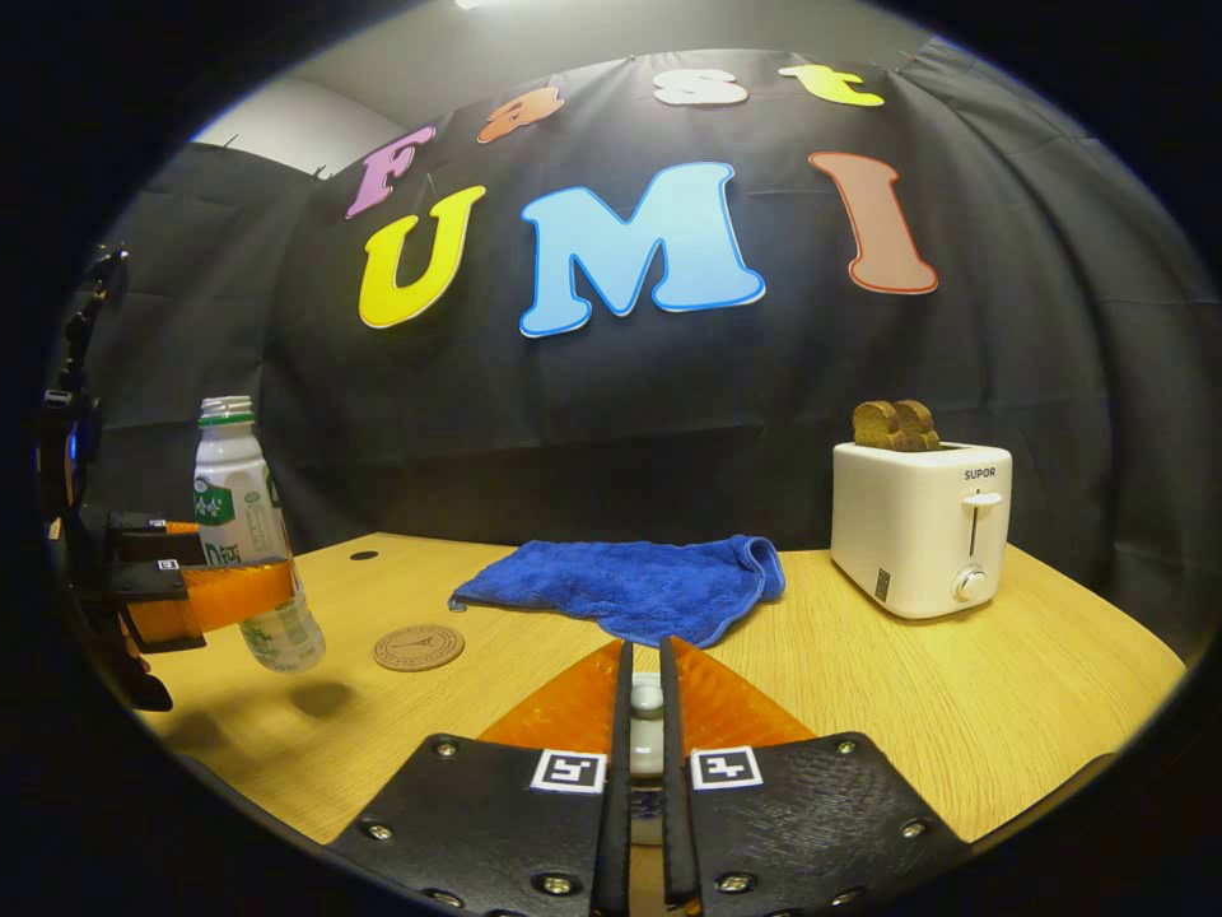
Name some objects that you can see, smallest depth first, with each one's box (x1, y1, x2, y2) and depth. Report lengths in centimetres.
- white toaster: [831, 442, 1012, 619], 25.1 cm
- round wooden coaster: [373, 624, 465, 671], 29.2 cm
- blue towel: [449, 535, 785, 648], 37.9 cm
- colorful letter cutout: [808, 152, 938, 294], 44.1 cm
- colorful letter cutout: [519, 162, 766, 338], 47.4 cm
- colorful letter cutout: [359, 186, 486, 329], 58.6 cm

